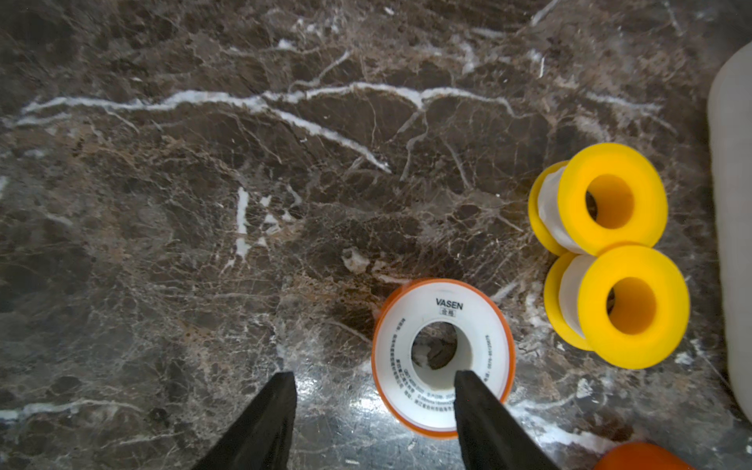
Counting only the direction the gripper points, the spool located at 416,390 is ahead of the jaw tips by 0.023 metres.
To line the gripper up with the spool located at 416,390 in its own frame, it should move 0.022 metres to the right and 0.037 metres down.
